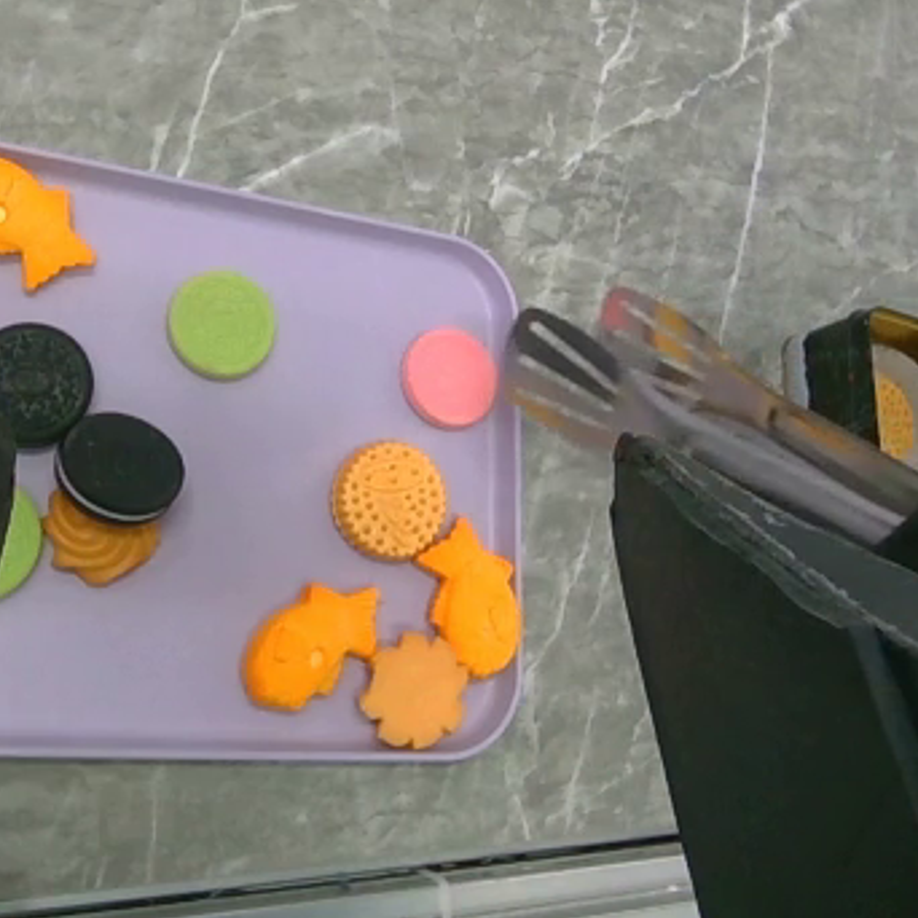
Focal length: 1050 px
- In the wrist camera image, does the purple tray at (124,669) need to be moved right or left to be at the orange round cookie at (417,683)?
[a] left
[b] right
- [b] right
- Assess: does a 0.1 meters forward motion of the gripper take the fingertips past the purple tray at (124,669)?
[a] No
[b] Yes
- [b] Yes
